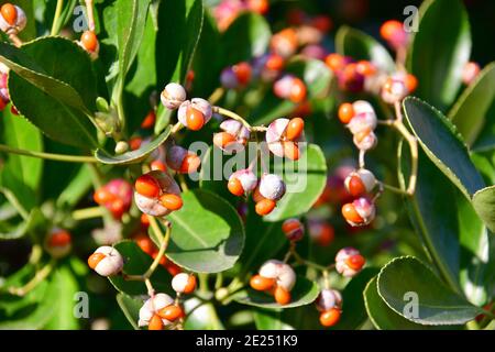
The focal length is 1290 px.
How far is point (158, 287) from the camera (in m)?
0.357
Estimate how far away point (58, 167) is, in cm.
41.6
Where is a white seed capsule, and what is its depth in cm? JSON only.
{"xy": [109, 261], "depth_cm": 33.3}
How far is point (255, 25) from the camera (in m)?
0.435
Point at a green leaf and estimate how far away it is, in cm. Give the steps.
Pixel: (53, 88)
Opposite edges: (26, 44), (89, 146)
Apparent size = sqrt((89 - 26)^2 + (146 - 44)^2) = 120 px
Physical size ≈ 3.1 cm
Distance = focal length * physical size / apparent size = 1290 * 3.1 / 120 = 33.3 cm
